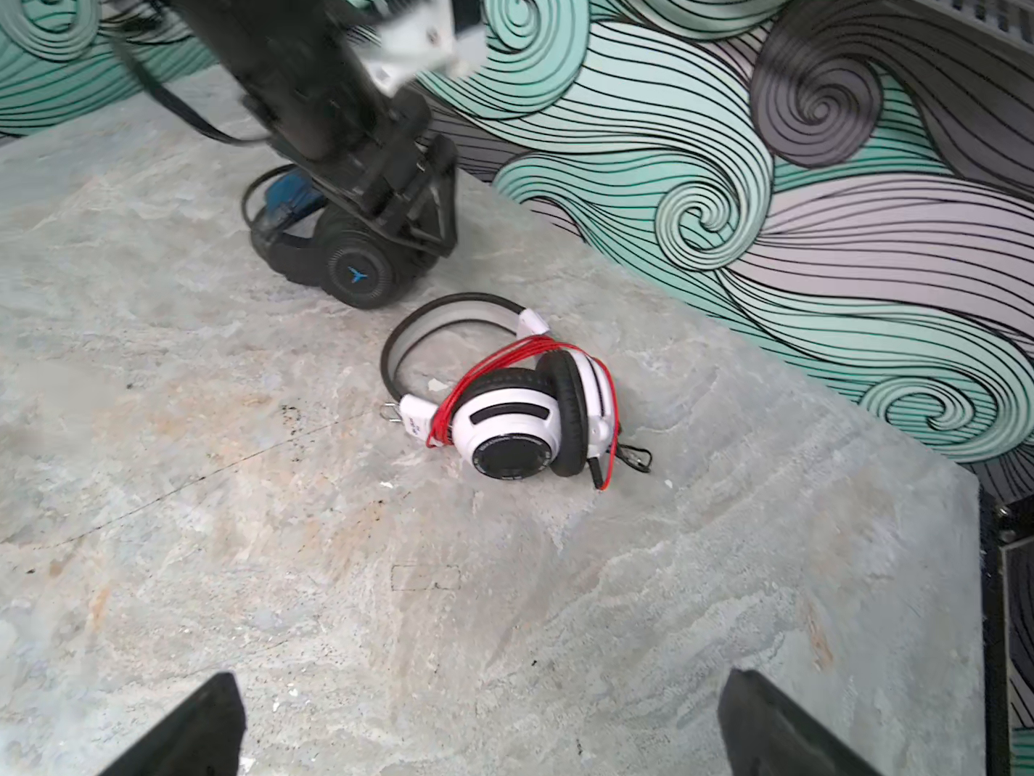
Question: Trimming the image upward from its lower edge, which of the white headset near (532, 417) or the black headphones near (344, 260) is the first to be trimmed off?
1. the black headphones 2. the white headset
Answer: 2. the white headset

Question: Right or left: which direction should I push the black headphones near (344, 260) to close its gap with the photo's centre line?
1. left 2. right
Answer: 2. right

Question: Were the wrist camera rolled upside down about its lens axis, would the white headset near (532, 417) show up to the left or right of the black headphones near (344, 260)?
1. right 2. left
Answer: 2. left

